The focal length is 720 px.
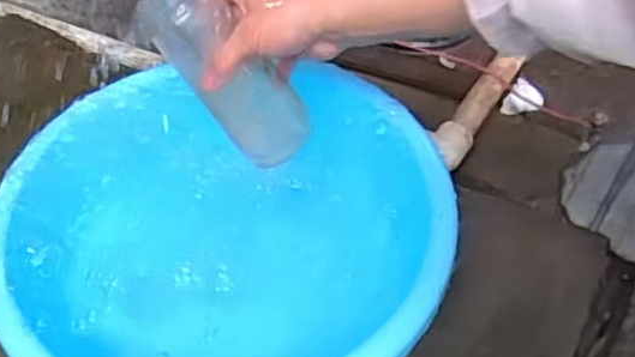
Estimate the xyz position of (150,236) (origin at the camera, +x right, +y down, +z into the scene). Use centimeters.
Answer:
(-13.4, 4.7, 56.4)

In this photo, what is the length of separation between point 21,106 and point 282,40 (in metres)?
0.51

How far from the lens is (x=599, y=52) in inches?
16.00

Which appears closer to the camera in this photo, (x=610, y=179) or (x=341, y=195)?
(x=341, y=195)

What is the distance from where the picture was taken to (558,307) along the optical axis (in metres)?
0.68

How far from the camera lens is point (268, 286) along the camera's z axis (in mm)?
533

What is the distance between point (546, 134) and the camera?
0.85m

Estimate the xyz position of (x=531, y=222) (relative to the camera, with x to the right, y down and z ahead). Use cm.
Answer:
(21.8, 4.5, 75.3)

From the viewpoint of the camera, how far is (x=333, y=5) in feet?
1.59

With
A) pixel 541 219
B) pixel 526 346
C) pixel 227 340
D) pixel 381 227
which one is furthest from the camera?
pixel 541 219

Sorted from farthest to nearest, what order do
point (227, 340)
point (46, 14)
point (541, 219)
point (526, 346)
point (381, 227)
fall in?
point (46, 14), point (541, 219), point (526, 346), point (381, 227), point (227, 340)

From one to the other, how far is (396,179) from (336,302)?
128 mm

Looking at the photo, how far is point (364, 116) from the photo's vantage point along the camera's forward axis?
65.3 centimetres

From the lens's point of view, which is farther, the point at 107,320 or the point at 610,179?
the point at 610,179

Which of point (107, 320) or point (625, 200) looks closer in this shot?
point (107, 320)

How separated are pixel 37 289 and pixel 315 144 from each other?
25.9cm

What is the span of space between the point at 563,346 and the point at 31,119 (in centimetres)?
64.5

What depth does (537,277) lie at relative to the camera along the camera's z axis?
0.70 m

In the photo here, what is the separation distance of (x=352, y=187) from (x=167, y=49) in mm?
187

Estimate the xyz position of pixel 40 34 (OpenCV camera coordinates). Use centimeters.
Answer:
(-38.9, -20.3, 97.8)

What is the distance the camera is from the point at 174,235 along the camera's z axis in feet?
1.85

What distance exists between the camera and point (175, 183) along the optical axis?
602 mm

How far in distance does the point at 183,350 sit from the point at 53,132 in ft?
0.88
